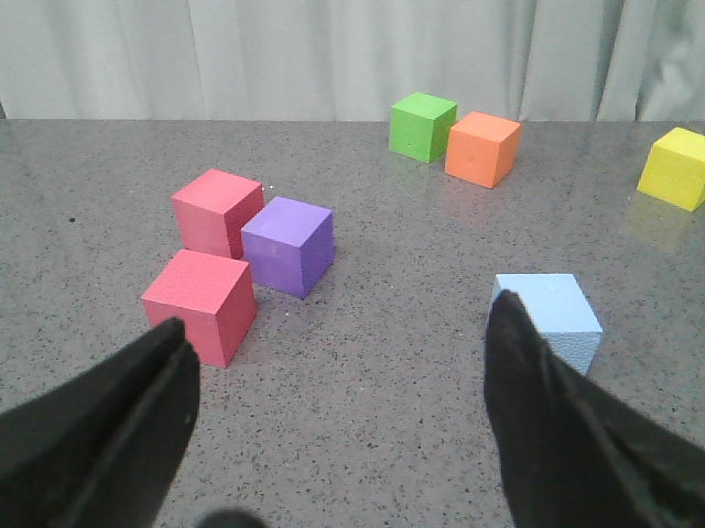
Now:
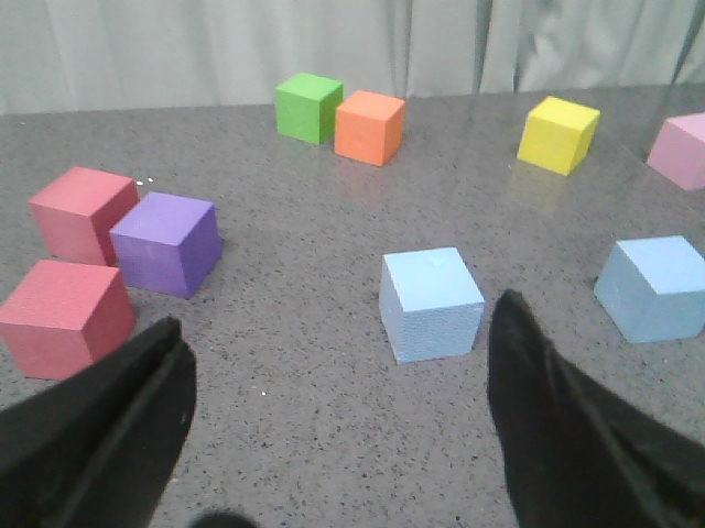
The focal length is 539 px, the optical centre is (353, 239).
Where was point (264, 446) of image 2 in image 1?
[370, 446]
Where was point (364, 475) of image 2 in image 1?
[466, 490]
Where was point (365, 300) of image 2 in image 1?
[471, 319]
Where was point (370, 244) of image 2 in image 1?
[478, 264]
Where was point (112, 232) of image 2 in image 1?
[243, 230]
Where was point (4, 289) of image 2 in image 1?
[143, 274]
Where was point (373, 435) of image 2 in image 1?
[477, 452]
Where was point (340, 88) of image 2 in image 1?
[454, 108]
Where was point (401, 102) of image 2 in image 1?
[516, 125]
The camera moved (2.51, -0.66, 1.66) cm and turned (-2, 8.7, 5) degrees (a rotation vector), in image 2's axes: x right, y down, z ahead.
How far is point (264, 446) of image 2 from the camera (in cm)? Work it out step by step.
In image 1: (370, 446)
Lens distortion: small
With the camera's turn undone = (370, 446) rotated by (2, -8.7, -5) degrees = (305, 427)
Parallax in x = 305 - 264 = 41 px
Pixels from centre = 305 - 353 = -48 px
Depth = (focal length * move right - pixels from centre * move ahead) / parallax = (539 * 2.51 - (-48) * 1.66) / 41 = (1352.89 - (-79.68)) / 41 = 1432.57 / 41 = 34.9 cm
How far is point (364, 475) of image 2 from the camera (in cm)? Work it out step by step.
In image 1: (466, 490)
Lens distortion: small
With the camera's turn undone = (466, 490) rotated by (2, -8.7, -5) degrees = (401, 455)
Parallax in x = 401 - 364 = 37 px
Pixels from centre = 401 - 353 = 48 px
Depth = (focal length * move right - pixels from centre * move ahead) / parallax = (539 * 2.51 - 48 * 1.66) / 37 = (1352.89 - 79.68) / 37 = 1273.21 / 37 = 34.4 cm
